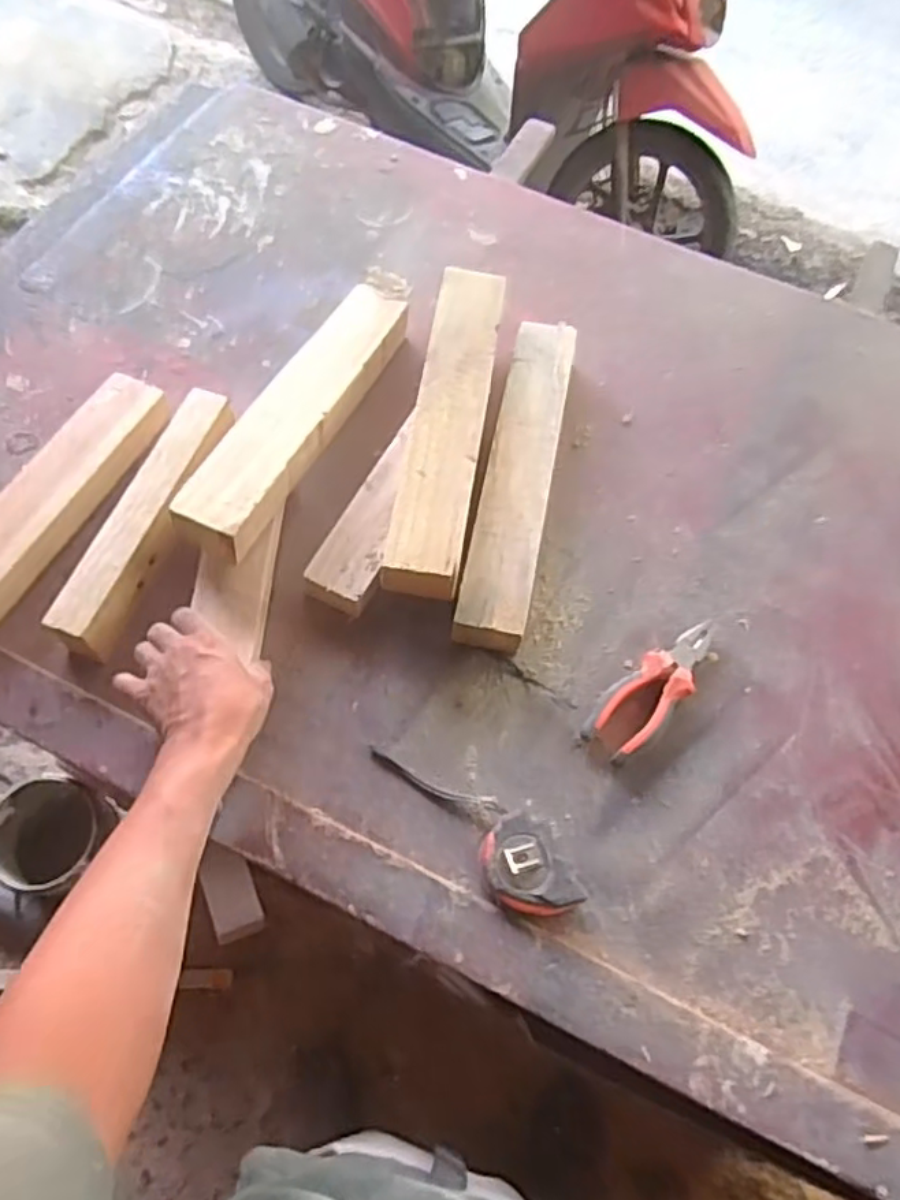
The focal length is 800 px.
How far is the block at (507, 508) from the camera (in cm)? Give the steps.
Edges: (548, 324), (484, 648)
Physical size across the view ≈ 32.5 cm
Size in pixels = √((548 - 484)² + (648 - 324)²) = 330 px
Depth = focal length × physical size / size in pixels = 800 × 32.5 / 330 = 78.8 cm
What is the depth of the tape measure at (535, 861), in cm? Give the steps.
Edges: (504, 815), (563, 914)
Physical size across the view ≈ 8.9 cm
Size in pixels = √((563 - 504)² + (914 - 815)²) = 115 px
Depth = focal length × physical size / size in pixels = 800 × 8.9 / 115 = 61.9 cm
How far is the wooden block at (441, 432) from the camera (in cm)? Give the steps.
Edges: (475, 270), (414, 596)
Physical size across the view ≈ 31.5 cm
Size in pixels = √((475 - 414)² + (596 - 270)²) = 332 px
Depth = focal length × physical size / size in pixels = 800 × 31.5 / 332 = 75.9 cm
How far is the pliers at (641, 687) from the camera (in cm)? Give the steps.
Edges: (590, 747), (712, 625)
Physical size across the view ≈ 15.2 cm
Size in pixels = √((712 - 590)² + (747 - 625)²) = 173 px
Depth = focal length × physical size / size in pixels = 800 × 15.2 / 173 = 70.3 cm
